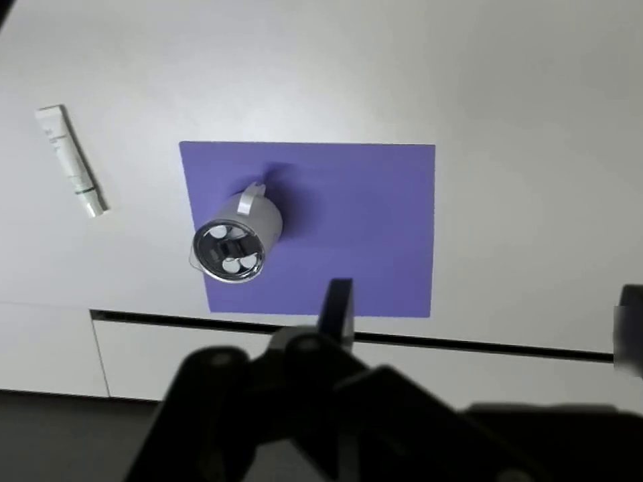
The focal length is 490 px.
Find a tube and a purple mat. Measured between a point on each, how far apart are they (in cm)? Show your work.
Tube: at (69, 157), depth ≈ 61.8 cm
Purple mat: at (366, 227), depth ≈ 66.7 cm
Offset in the image plane ≈ 38.0 cm
Depth offset = 66.7 − 61.8 = 4.9 cm
Total distance = √(offset in the image plane² + depth offset²) = √(38.0² + 4.9²) = 38.3 cm
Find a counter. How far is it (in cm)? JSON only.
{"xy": [567, 200], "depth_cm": 64.1}
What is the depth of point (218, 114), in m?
0.605
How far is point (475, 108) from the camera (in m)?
0.594
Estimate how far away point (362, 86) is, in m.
0.585
